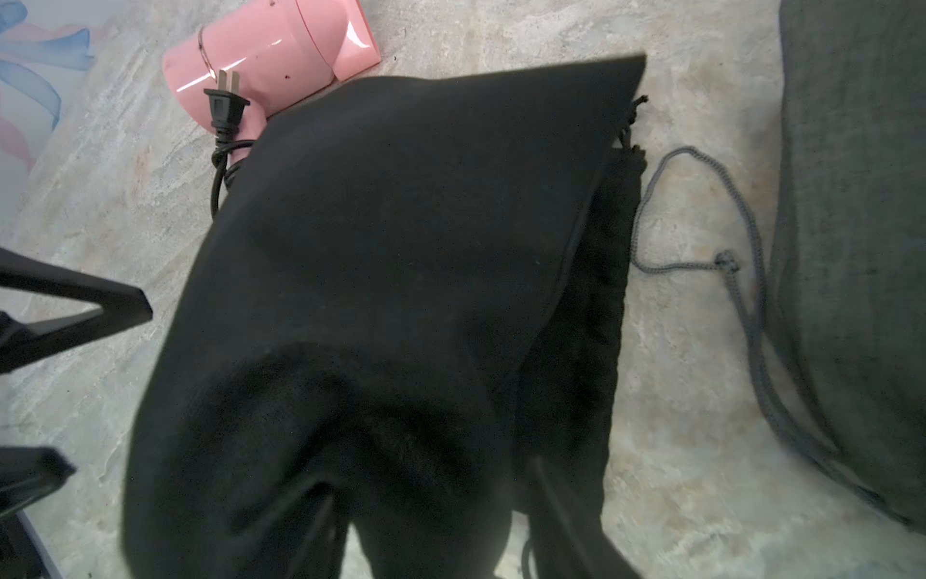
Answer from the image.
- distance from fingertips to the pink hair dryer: 10.9 inches.
